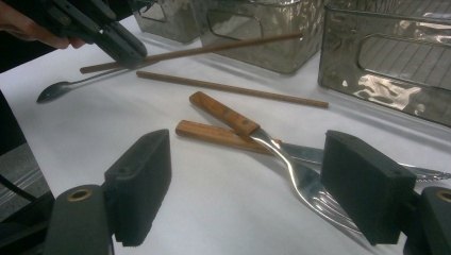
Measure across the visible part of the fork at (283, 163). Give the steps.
Physical size ≈ 16.8 cm
Edges: (208, 95), (360, 233)
Size in pixels = √((360 - 208)² + (233 - 95)²) = 205 px
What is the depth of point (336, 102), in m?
0.216
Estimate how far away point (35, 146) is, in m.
0.254
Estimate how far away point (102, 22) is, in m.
0.225
